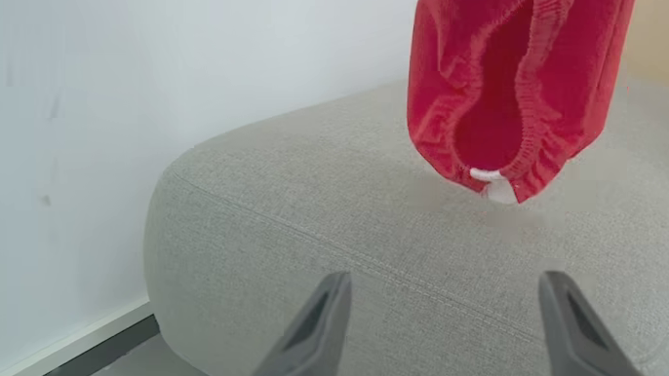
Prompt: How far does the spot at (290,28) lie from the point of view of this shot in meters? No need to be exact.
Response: 0.79 meters

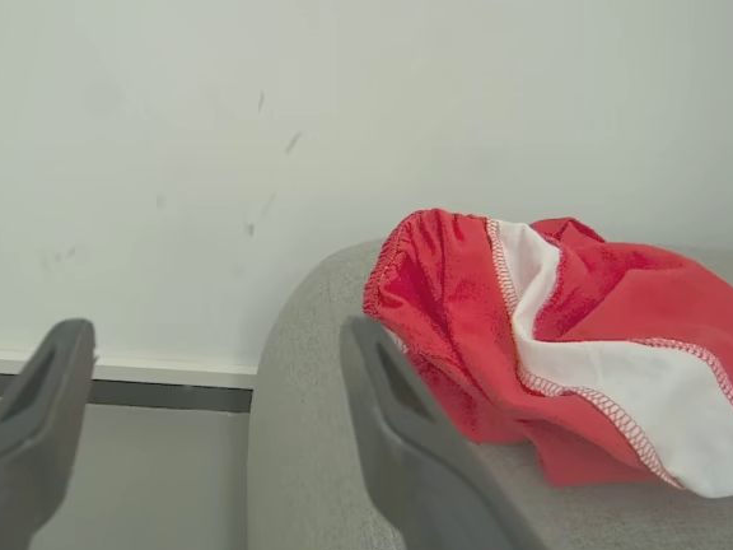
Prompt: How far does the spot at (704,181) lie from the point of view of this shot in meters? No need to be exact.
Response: 0.63 meters

